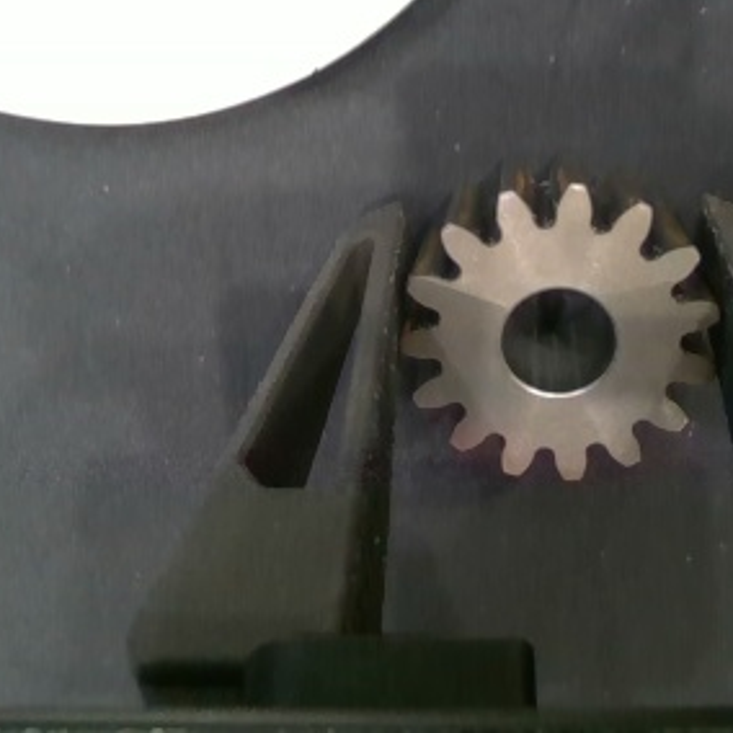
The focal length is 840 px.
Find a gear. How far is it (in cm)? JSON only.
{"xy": [566, 318], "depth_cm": 13.1}
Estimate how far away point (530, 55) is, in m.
0.12
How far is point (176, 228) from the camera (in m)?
0.13
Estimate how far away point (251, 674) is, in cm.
6.1
